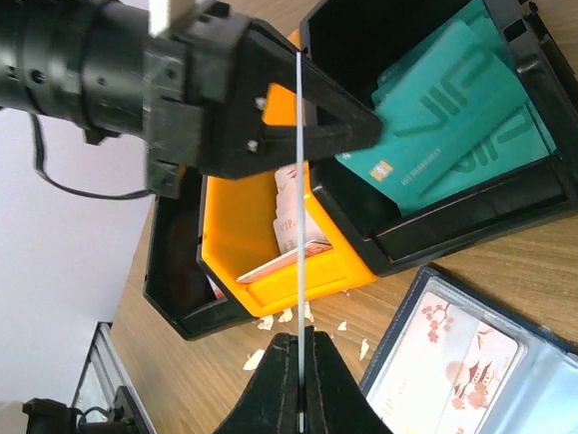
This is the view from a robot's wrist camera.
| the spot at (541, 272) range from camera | 7.3 in. |
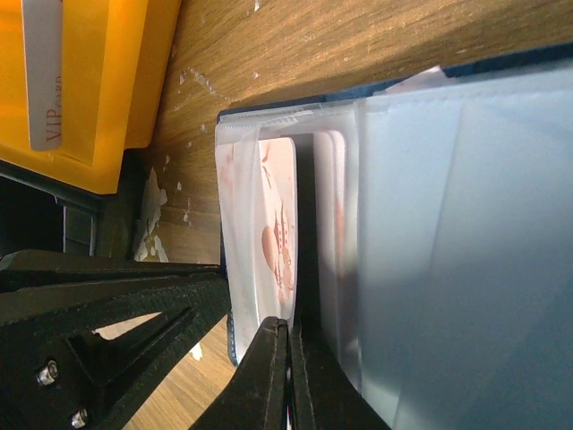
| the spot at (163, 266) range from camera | 5.4 in. |
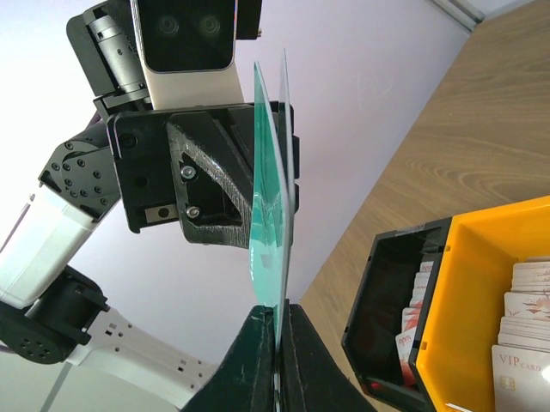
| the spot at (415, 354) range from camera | 10.8 in. |
